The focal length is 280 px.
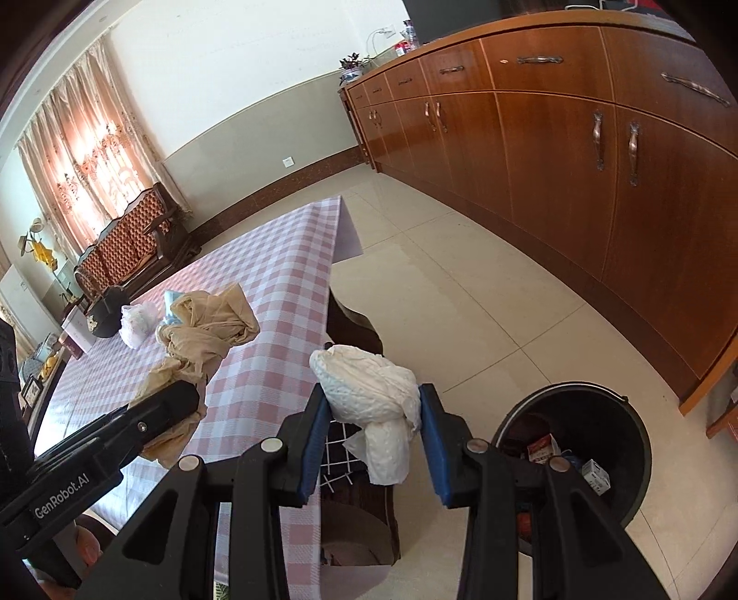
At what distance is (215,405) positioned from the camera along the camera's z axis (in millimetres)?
200

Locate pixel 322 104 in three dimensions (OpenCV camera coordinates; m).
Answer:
(-0.436, -1.889, 1.950)

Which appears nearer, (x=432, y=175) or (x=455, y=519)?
(x=455, y=519)

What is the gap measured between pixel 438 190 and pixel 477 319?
800 millimetres

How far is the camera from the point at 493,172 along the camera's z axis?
2.556 feet

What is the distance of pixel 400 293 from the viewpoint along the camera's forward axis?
3.062ft

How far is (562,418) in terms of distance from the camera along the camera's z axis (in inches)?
14.05

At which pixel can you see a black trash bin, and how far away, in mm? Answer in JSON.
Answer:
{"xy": [595, 434], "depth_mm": 319}

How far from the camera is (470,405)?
1.945ft

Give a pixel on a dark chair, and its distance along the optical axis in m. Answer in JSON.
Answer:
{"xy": [355, 333], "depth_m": 0.606}

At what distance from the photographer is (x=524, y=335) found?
0.664 m

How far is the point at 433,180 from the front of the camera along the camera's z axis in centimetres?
124.7

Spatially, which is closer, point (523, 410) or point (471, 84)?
point (523, 410)

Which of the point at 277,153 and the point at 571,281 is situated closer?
the point at 571,281

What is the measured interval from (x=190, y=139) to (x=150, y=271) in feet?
4.065

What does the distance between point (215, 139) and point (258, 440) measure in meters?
2.712

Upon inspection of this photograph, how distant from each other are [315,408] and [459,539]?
521 millimetres

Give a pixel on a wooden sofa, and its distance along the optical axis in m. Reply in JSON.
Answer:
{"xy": [134, 240], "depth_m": 1.912}

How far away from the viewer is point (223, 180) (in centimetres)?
213.4

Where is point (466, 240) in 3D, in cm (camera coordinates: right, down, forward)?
(36.6, -30.0, 102.8)
